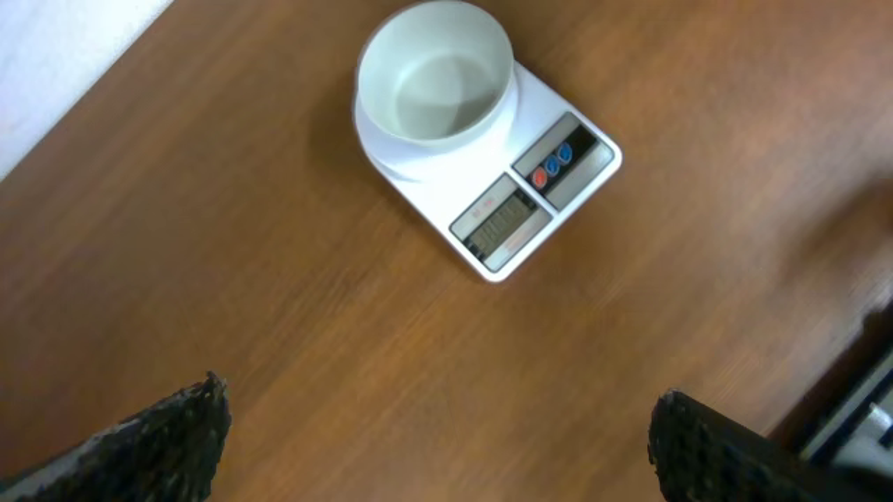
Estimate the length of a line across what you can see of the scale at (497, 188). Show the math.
Physical span: about 15.2 cm
Edge pixels: (413, 205), (540, 81)
Span in pixels = sqrt((540 - 413)^2 + (205 - 81)^2) = 177 px
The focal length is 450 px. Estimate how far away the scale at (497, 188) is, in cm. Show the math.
Distance = focal length * physical span / span in pixels = 450 * 15.2 / 177 = 38.6 cm
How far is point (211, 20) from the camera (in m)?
0.512
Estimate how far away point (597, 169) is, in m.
0.369
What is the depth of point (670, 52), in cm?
39.5
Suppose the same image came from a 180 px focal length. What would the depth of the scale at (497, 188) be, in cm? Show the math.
Distance = focal length * physical span / span in pixels = 180 * 15.2 / 177 = 15.5 cm
